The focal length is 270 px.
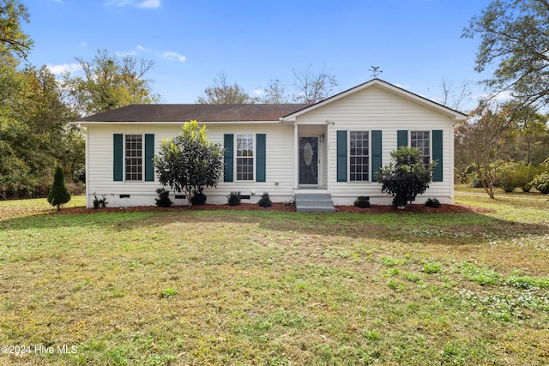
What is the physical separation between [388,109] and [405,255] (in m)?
7.35

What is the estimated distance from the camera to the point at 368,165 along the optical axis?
34.9 feet

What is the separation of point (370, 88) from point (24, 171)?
57.6ft

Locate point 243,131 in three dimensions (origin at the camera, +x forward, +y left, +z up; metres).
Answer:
(11.24, 1.31, 2.15)

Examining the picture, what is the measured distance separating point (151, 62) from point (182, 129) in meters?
19.6

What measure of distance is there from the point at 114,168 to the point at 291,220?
7974 mm

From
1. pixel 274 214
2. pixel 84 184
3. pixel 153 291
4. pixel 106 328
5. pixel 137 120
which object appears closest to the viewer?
pixel 106 328

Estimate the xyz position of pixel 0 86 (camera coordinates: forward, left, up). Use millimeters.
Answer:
(12750, 13004, 4599)

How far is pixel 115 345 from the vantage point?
7.66 feet

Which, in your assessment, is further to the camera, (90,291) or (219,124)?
(219,124)

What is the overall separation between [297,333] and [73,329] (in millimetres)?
2132

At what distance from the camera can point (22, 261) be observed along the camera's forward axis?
451 centimetres

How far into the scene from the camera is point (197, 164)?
970cm

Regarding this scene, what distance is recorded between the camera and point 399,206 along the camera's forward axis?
992cm

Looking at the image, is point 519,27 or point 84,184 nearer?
point 519,27

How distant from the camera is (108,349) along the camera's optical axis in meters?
2.28

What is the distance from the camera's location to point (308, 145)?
12398mm

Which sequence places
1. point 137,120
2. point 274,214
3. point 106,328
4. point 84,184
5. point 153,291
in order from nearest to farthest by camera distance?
1. point 106,328
2. point 153,291
3. point 274,214
4. point 137,120
5. point 84,184

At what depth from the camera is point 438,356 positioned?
86.7 inches

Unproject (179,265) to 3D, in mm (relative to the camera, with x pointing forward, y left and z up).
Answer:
(4277, 1509, -1311)

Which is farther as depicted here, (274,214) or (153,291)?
(274,214)

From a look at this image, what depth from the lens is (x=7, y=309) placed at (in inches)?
115

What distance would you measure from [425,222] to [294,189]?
4803mm
